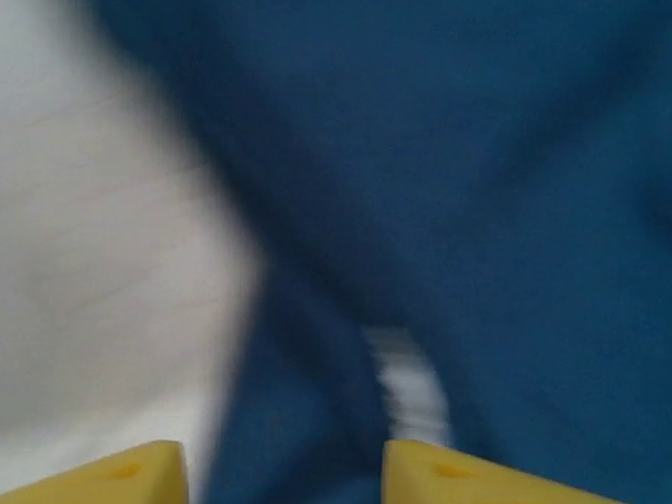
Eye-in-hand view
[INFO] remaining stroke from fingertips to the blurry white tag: 7.1 centimeters
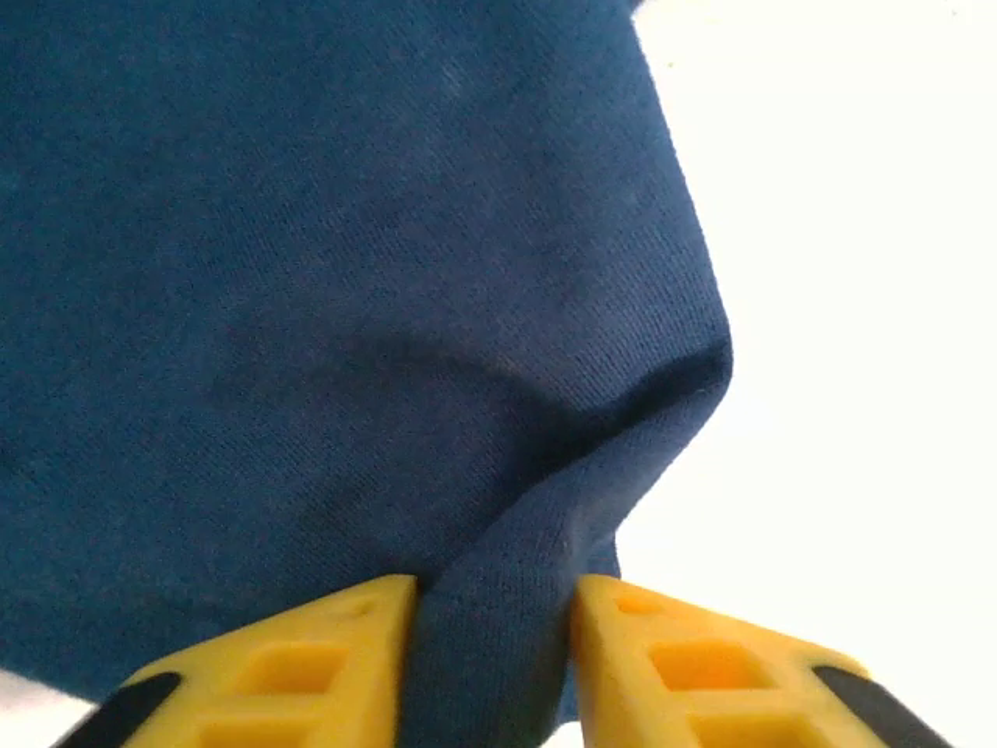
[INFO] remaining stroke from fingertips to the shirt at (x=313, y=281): 1.3 centimeters
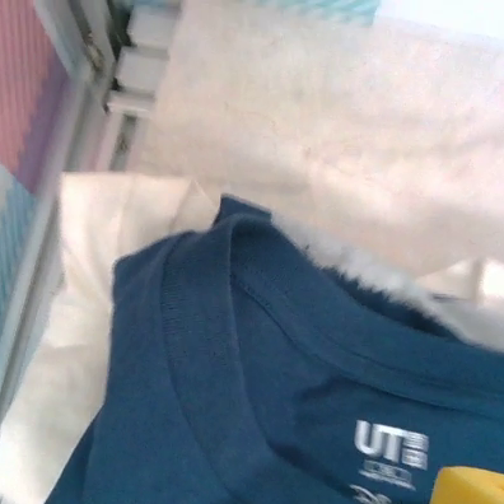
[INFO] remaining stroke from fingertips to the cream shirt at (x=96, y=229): 13.8 centimeters
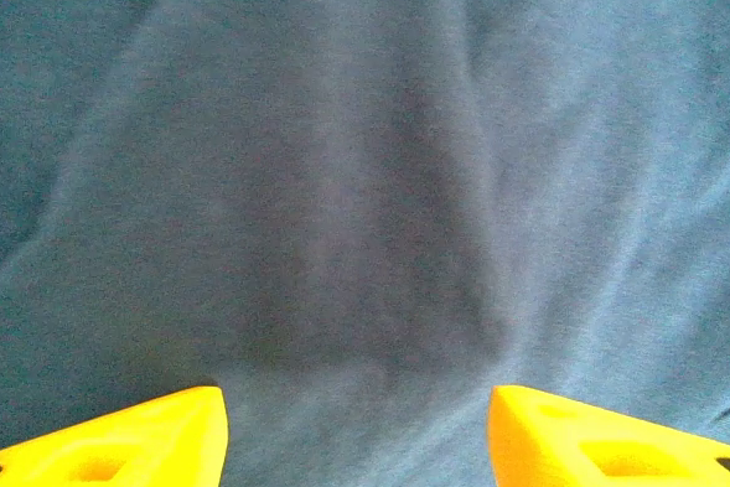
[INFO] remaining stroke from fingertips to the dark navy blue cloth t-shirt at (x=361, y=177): 2.0 centimeters
